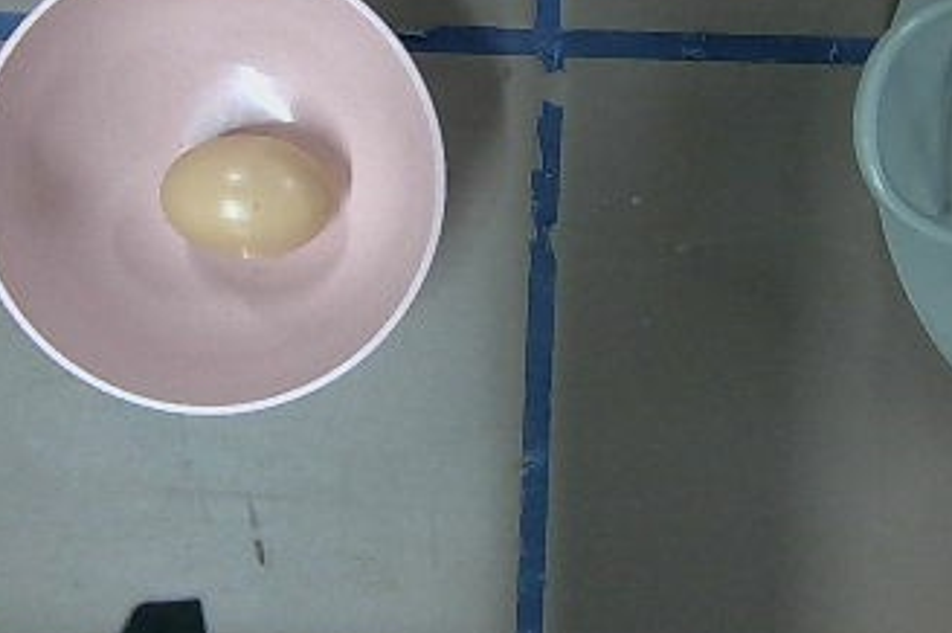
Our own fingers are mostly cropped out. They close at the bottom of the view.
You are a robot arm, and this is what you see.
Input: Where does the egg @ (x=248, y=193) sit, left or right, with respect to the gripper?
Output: left
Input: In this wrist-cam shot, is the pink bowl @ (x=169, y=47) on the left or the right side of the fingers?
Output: left
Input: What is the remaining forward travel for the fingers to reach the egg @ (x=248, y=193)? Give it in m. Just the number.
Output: 0.290
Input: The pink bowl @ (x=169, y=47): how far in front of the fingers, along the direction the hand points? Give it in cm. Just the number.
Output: 31.7
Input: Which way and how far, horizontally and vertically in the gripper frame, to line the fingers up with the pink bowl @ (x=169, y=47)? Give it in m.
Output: 0.132 left and 0.057 up
